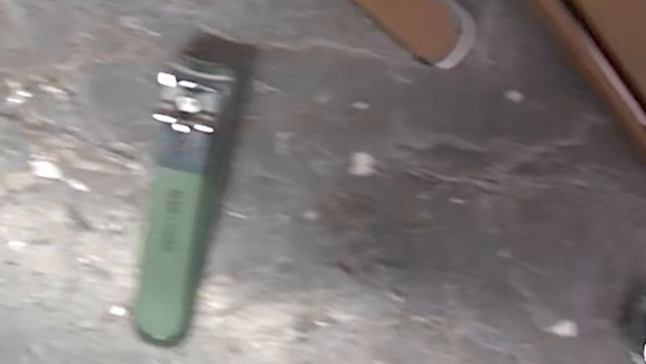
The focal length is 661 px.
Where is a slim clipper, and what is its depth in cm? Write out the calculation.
Location: (188, 198)
Edges: (168, 343), (201, 60)
Apparent size = sqrt((201 - 168)^2 + (343 - 60)^2) = 285 px
True size: about 5.7 cm
Depth = focal length * true size / apparent size = 661 * 5.7 / 285 = 13.2 cm
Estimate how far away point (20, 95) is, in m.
0.13
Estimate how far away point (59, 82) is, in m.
0.13
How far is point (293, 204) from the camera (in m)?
0.14
